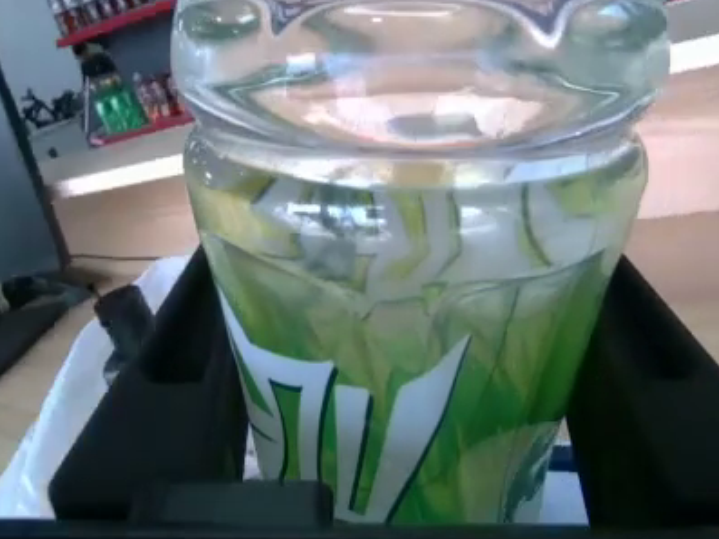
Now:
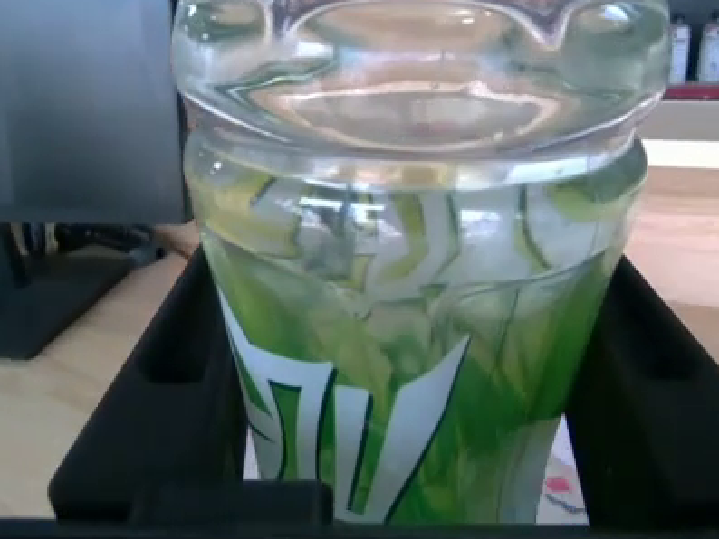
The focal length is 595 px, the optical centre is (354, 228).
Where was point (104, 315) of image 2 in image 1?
[36, 354]
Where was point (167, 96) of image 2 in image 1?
[13, 167]
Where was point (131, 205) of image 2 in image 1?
[15, 261]
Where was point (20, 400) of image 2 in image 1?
out of view
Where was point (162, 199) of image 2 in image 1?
[36, 251]
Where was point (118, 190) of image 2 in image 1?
[3, 251]
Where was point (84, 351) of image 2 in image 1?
[13, 388]
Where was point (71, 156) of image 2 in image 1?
out of view
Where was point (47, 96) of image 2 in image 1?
out of view
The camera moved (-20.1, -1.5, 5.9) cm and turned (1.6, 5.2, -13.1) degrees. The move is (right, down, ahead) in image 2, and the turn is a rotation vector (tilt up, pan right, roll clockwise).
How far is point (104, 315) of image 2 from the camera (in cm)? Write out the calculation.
Match in image 1: (36, 354)
Lens distortion: small
Without the rotation = (36, 354) rotated by (-1.6, -5.2, 13.1) degrees = (-63, 292)
Parallax in x = -63 - 104 = -167 px
Pixels from centre = -63 - 354 = -417 px
Depth = (focal length · move right - pixels from centre · move ahead) / parallax = (595 · (-20.1) - (-417) · 5.9) / (-167) = (-11959.5 - (-2460.3)) / (-167) = -9499.2 / (-167) = 56.9 cm
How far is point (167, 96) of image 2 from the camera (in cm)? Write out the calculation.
Match in image 1: (13, 167)
Lens distortion: small
Without the rotation = (13, 167) rotated by (-1.6, -5.2, 13.1) degrees = (-38, 95)
Parallax in x = -38 - 167 = -205 px
Pixels from centre = -38 - 354 = -392 px
Depth = (focal length · move right - pixels from centre · move ahead) / parallax = (595 · (-20.1) - (-392) · 5.9) / (-205) = (-11959.5 - (-2312.8)) / (-205) = -9646.7 / (-205) = 47.1 cm
